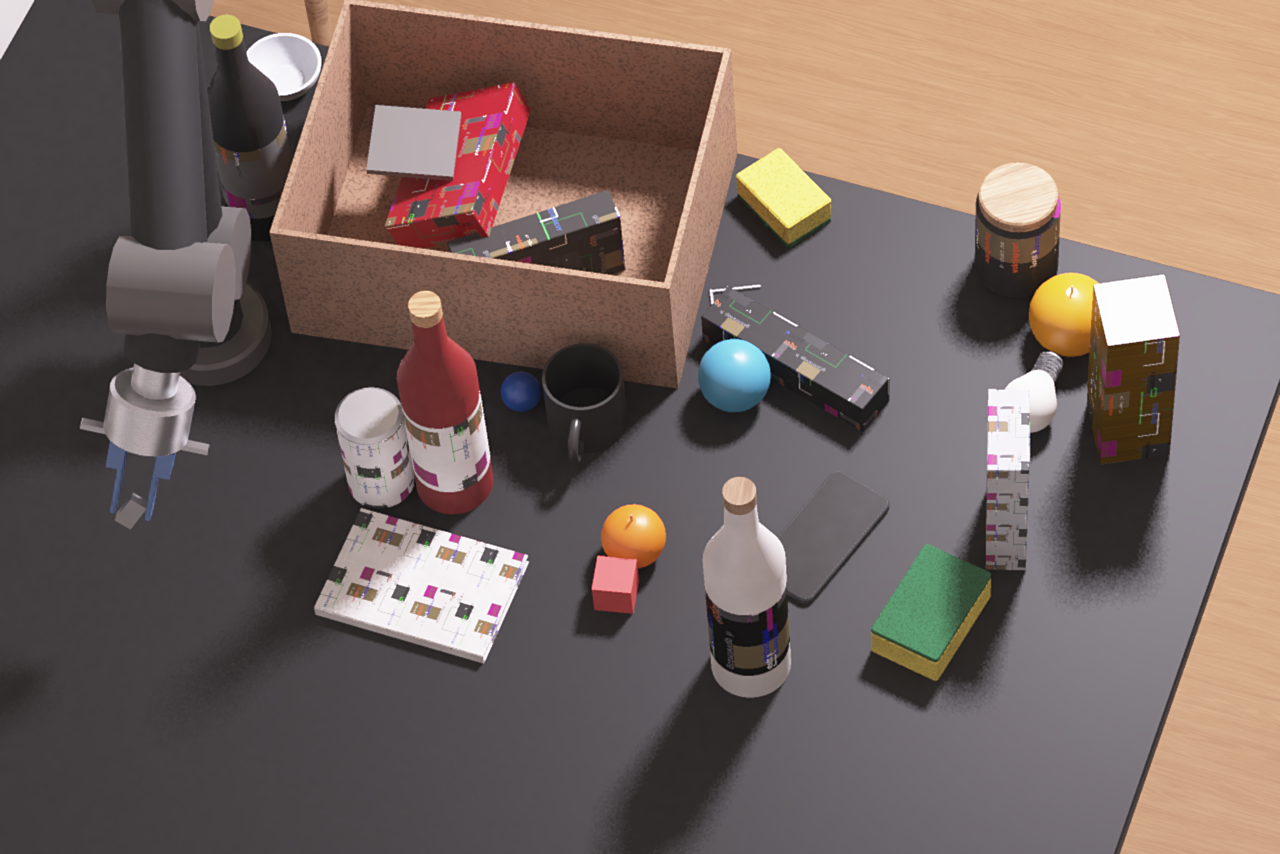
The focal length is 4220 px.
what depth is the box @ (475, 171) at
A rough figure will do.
4.2 metres
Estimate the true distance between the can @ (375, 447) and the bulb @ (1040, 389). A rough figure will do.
0.6 metres
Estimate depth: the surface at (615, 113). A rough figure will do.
4.3 metres
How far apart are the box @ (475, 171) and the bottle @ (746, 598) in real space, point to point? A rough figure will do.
0.6 metres
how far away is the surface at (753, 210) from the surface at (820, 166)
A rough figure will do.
1.0 metres
